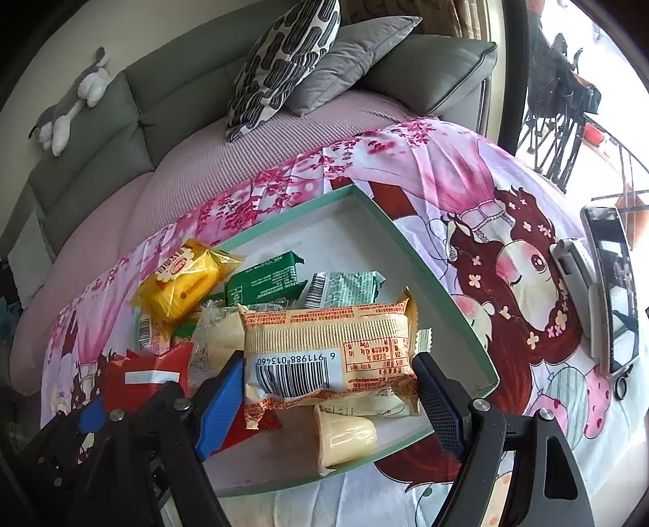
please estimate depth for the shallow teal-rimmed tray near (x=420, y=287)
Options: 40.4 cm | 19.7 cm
19.7 cm
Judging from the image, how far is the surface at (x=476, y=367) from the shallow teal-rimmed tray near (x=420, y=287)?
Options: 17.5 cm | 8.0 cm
8.0 cm
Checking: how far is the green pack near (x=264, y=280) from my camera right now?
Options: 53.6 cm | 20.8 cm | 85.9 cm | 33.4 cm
20.8 cm
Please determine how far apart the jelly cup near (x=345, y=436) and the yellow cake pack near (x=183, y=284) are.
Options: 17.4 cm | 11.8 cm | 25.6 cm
17.4 cm
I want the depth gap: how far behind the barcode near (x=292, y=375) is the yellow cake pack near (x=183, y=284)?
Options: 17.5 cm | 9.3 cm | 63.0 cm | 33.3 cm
9.3 cm
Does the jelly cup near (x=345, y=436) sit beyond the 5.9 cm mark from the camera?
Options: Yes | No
Yes
